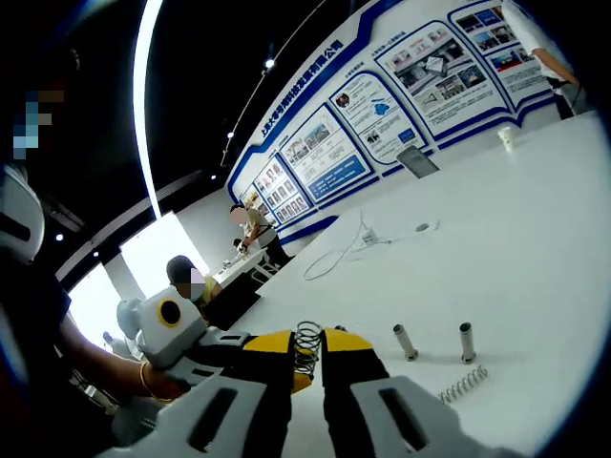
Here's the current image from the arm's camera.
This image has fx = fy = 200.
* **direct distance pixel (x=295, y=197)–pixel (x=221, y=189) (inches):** 101.8
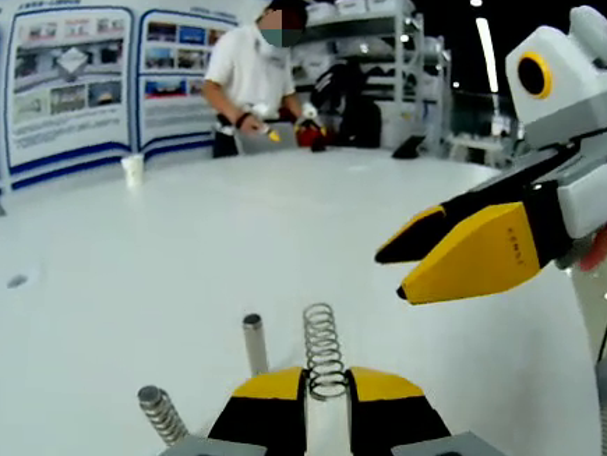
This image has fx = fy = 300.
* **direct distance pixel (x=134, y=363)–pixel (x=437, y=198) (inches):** 26.0
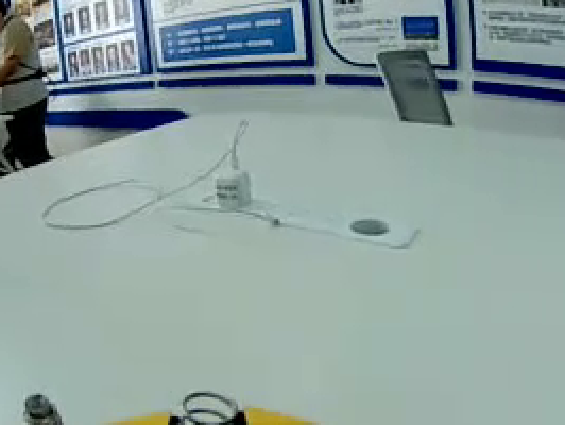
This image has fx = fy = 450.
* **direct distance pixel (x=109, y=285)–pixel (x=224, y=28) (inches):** 95.4
